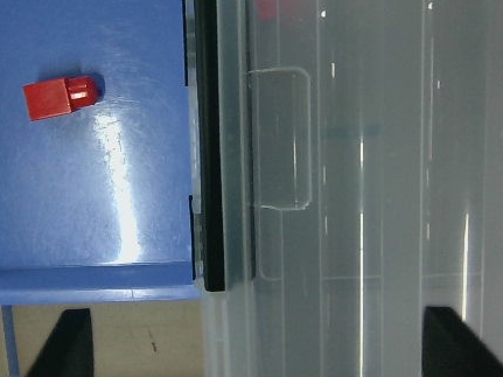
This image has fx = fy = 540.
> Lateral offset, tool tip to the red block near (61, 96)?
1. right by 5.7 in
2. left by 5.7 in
2. left by 5.7 in
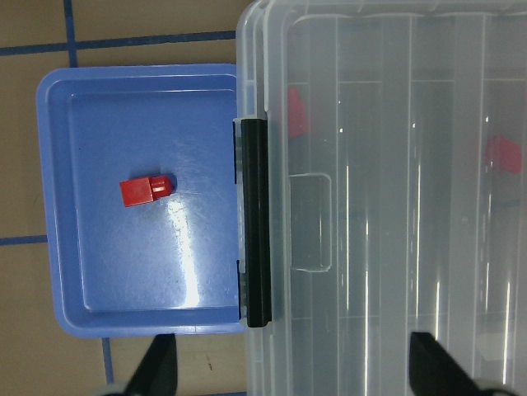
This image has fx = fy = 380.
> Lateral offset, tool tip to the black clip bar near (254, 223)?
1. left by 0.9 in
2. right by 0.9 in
1. left by 0.9 in
